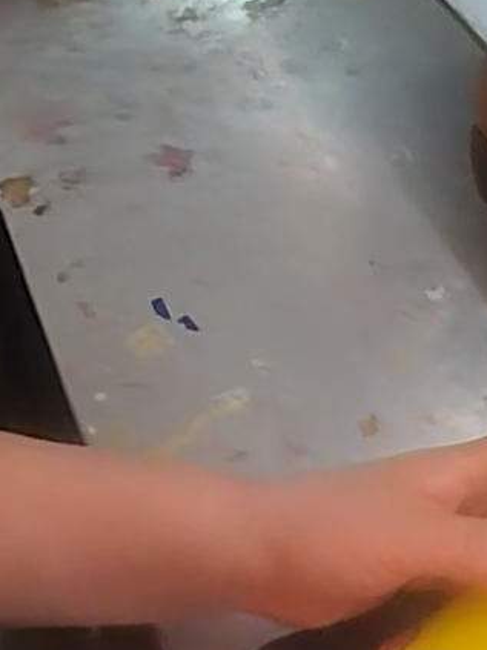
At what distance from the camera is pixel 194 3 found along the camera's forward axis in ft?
2.45

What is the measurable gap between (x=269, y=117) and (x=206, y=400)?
236mm

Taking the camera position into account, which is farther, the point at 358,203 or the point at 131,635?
the point at 358,203

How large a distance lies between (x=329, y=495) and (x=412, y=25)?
18.25 inches

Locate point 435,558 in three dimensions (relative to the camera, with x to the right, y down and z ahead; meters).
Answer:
(0.070, 0.084, 0.336)

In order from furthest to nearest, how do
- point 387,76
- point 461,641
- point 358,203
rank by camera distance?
1. point 387,76
2. point 358,203
3. point 461,641

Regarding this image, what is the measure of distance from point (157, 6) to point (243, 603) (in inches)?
21.06

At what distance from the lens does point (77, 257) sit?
0.61 m

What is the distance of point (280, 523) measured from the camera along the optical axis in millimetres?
357

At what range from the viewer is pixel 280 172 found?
0.63 m

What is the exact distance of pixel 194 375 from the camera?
0.55 meters

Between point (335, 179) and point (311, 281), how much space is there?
0.293 feet

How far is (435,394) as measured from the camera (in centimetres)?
52.1

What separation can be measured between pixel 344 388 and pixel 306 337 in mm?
43

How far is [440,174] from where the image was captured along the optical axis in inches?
23.66

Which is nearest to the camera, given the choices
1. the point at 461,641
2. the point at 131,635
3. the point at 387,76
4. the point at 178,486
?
the point at 461,641

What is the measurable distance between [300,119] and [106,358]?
22.9cm

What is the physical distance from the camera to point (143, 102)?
69.0 cm

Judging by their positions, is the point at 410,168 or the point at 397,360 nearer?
the point at 397,360

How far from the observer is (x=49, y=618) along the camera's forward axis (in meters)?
0.41

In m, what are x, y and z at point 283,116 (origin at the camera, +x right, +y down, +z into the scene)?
(0.029, -0.154, 0.665)

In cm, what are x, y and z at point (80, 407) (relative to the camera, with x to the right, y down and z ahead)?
(-9.4, 4.7, 55.1)

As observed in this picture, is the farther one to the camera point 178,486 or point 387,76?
point 387,76
